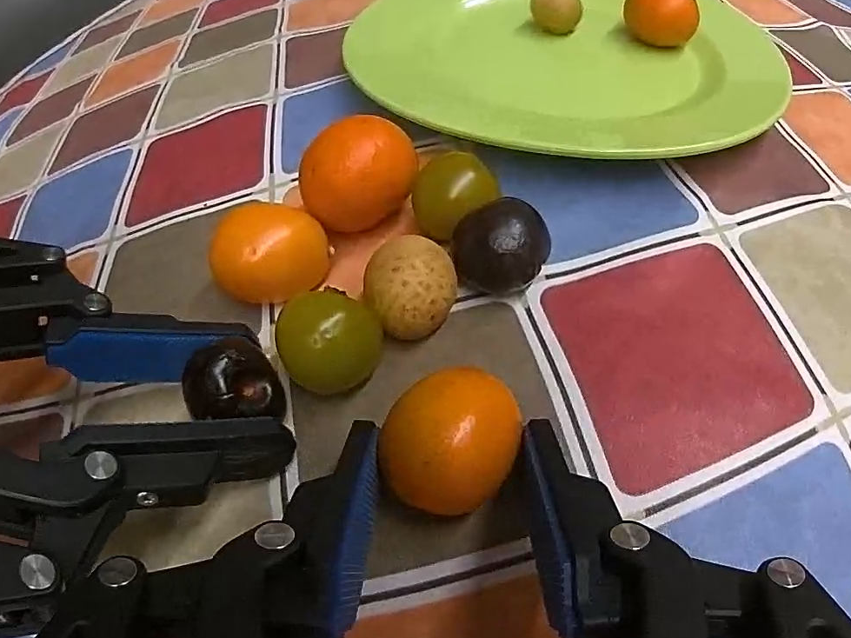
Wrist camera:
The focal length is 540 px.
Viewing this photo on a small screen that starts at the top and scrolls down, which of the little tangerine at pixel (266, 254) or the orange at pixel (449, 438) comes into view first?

the little tangerine

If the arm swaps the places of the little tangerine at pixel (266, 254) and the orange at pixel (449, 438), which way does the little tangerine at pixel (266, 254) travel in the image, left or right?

right

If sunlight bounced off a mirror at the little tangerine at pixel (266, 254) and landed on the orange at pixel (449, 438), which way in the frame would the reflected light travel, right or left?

right

